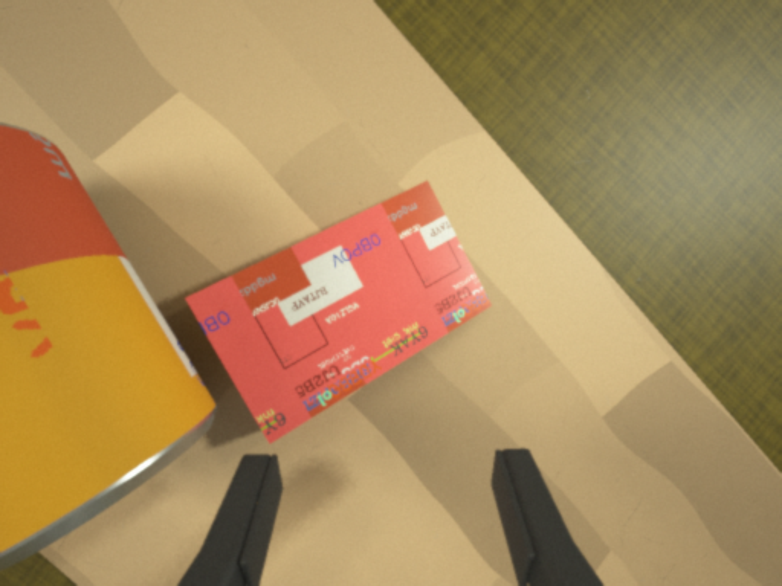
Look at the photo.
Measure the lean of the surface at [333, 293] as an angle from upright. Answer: ~78 deg
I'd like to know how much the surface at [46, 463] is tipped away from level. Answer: ~20 deg
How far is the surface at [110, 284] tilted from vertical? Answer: ~14 deg
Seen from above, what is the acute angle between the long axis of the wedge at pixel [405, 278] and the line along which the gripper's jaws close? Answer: ~27 deg
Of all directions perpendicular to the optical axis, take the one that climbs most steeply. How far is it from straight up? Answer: ~83 deg
